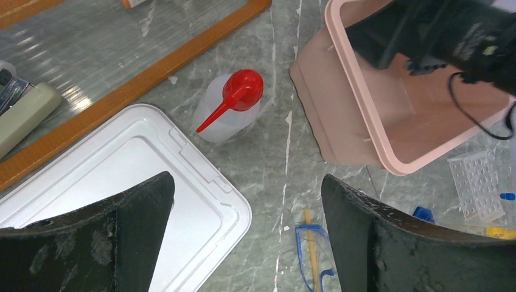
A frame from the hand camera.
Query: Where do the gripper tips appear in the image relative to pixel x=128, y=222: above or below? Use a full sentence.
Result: In the image, the gripper tips are above pixel x=128, y=222.
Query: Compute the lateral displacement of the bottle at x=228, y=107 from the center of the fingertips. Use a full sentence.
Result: Measured left/right from the fingertips, the bottle at x=228, y=107 sits 2.0 centimetres left.
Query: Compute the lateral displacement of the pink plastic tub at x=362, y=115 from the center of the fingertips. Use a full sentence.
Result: Measured left/right from the fingertips, the pink plastic tub sits 11.9 centimetres right.
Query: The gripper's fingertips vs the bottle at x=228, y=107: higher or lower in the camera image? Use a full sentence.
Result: The gripper's fingertips are lower in the camera image.
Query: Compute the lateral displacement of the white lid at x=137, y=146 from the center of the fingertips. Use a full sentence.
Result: Measured left/right from the fingertips, the white lid at x=137, y=146 sits 13.6 centimetres left.
